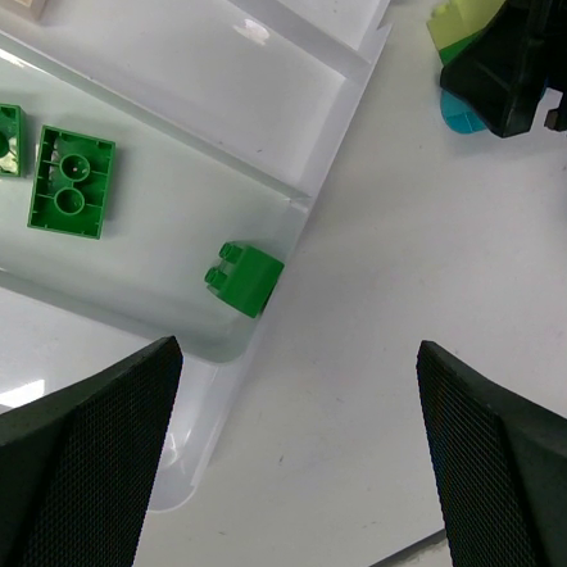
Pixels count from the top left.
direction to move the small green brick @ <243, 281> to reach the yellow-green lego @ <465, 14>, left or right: right
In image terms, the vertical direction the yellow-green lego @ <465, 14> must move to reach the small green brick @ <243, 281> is down.
